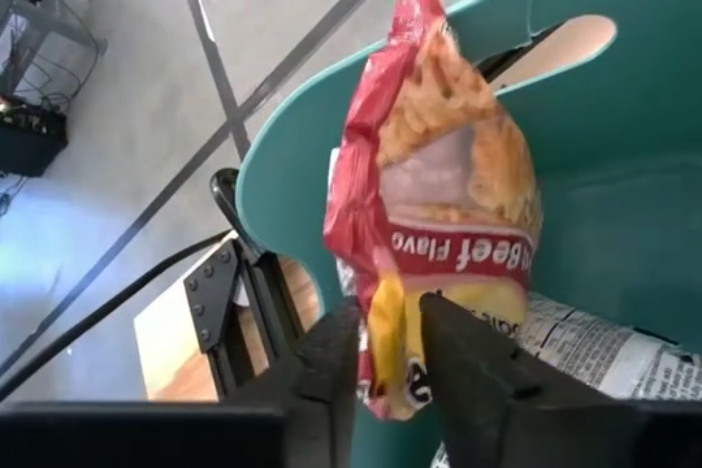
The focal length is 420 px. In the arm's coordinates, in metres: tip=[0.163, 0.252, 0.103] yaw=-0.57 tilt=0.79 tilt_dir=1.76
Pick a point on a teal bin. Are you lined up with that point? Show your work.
Teal bin: at (659, 195)
Spot straight below the gripper: (389, 311)
Offset right in the image ~ 0.065 m
Offset up in the image ~ 0.049 m
Image right, in the arm's axes = (cos(yaw), sin(yaw)) = (cos(-0.57), sin(-0.57)) = (0.842, -0.540)
Image up, in the arm's axes = (-sin(yaw), cos(yaw)) = (0.540, 0.842)
Move = offset right * image right + offset up * image up = 0.065 * (0.842, -0.540) + 0.049 * (0.540, 0.842) = (0.081, 0.006) m
New position = tip + move = (0.163, 0.252) + (0.081, 0.006) = (0.244, 0.258) m
Distance to move = sqrt(0.081**2 + 0.006**2) = 0.081 m
Lined up (within 0.02 m)? 0.081 >= 0.02, so no
